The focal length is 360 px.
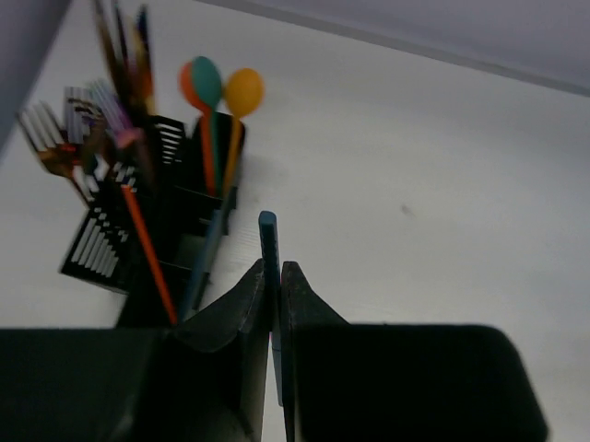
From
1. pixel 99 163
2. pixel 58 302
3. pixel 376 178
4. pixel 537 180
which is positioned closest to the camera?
pixel 99 163

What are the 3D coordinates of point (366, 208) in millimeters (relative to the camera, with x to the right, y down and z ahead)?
(94, -22, 454)

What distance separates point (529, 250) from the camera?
0.471 metres

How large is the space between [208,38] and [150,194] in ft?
0.924

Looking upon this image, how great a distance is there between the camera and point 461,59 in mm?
559

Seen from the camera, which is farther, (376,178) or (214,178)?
(376,178)

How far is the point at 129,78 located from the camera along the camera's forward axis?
0.269m

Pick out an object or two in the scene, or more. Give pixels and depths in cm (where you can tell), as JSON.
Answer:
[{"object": "teal spoon", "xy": [205, 81], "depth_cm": 32.4}, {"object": "utensil", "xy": [268, 238]}, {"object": "black mesh caddy", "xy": [97, 247]}, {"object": "orange spoon", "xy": [244, 90], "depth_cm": 32.4}]

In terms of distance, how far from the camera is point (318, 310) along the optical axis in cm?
9.1

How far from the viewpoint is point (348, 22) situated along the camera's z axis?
54.6 cm

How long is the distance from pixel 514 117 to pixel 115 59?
54.3 centimetres

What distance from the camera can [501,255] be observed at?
462 millimetres

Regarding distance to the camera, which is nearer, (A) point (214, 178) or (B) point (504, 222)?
(A) point (214, 178)

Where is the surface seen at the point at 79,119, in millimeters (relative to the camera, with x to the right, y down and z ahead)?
(-148, -75, 249)

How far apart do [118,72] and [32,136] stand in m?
0.075

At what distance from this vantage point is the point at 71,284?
1.233 ft

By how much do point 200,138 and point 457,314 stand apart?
14.00 inches

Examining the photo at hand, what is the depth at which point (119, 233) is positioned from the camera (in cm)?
31.4
